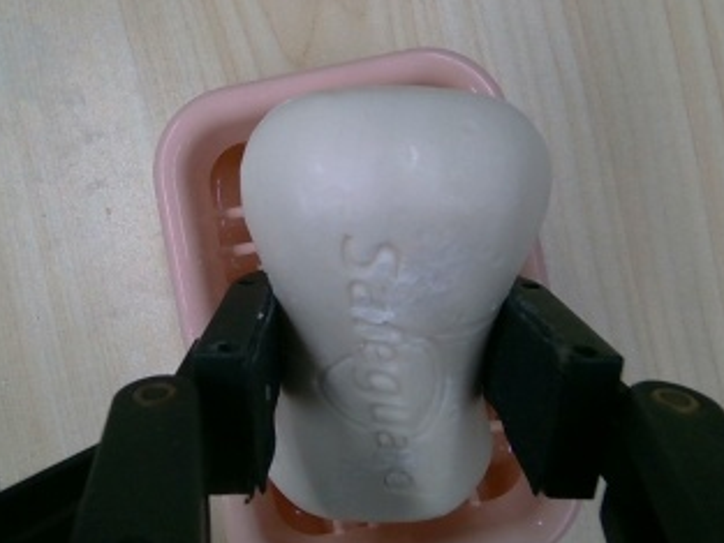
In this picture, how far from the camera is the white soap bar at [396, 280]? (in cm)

7.5

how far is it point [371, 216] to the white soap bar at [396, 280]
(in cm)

1.1

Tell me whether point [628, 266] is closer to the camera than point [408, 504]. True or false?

False

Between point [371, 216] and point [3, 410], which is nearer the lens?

point [371, 216]

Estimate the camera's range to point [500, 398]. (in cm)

8.8

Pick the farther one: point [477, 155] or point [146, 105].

point [146, 105]

